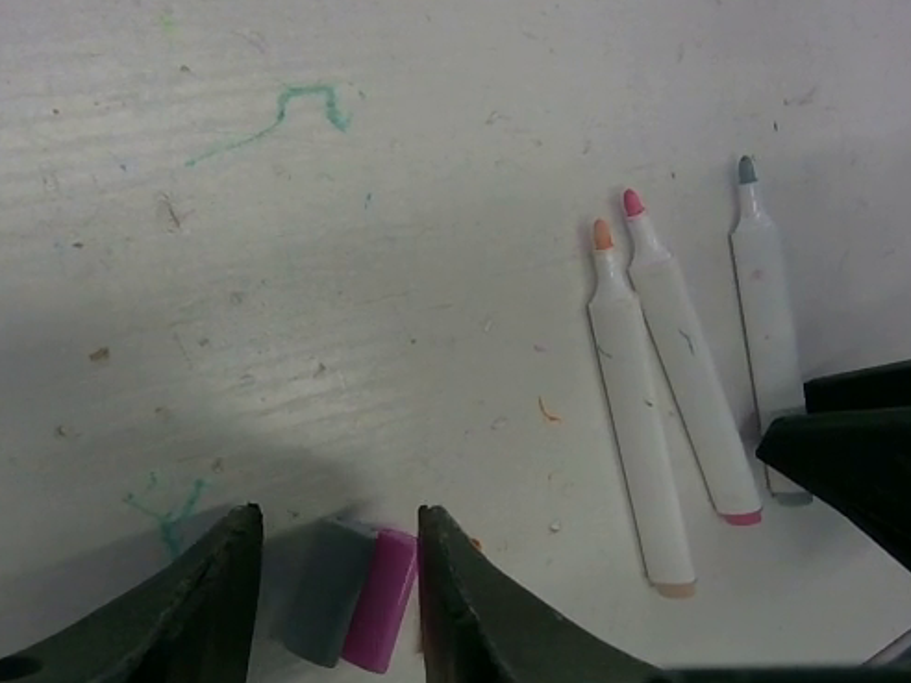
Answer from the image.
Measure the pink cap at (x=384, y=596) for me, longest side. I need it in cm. 3.1
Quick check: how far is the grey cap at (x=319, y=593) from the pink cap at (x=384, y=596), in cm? 1.4
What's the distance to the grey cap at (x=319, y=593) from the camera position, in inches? 6.3
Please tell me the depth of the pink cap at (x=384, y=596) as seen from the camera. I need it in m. 0.160
